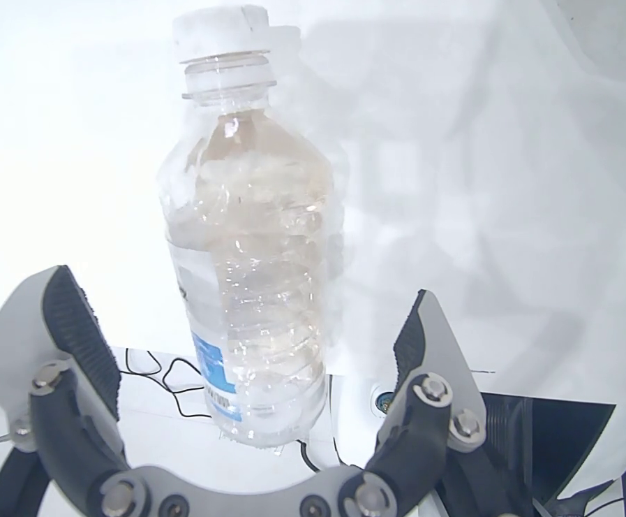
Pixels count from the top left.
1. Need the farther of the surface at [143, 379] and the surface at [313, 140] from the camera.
That would be the surface at [143, 379].
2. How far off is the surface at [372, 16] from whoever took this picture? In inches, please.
Roughly 5.1 inches from the viewpoint.
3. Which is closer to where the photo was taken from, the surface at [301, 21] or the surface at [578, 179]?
The surface at [301, 21] is nearer.
